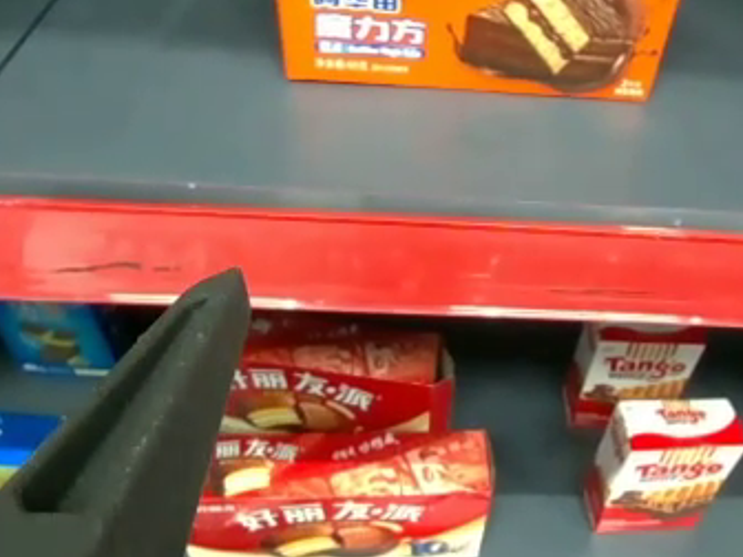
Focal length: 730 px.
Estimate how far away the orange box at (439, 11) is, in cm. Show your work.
Actual span: about 17.7 cm
Opposite edges: (279, 11), (675, 11)
Span in the image = 675 - 279 = 396 px
Distance from the camera = focal length * actual span / span in the image = 730 * 17.7 / 396 = 32.6 cm
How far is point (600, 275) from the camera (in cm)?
31.0
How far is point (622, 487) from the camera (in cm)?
60.0
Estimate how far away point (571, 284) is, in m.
0.310
